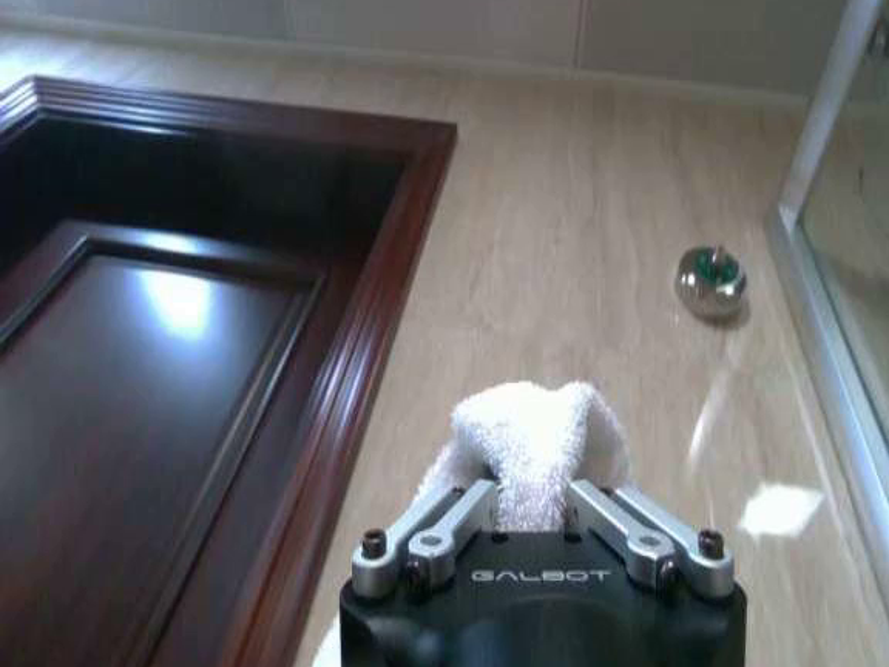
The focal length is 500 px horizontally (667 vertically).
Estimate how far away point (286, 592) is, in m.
0.43
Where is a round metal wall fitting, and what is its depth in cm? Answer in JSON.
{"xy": [710, 283], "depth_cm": 68.4}
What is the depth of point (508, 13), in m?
1.02
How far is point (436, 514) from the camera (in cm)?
16.3
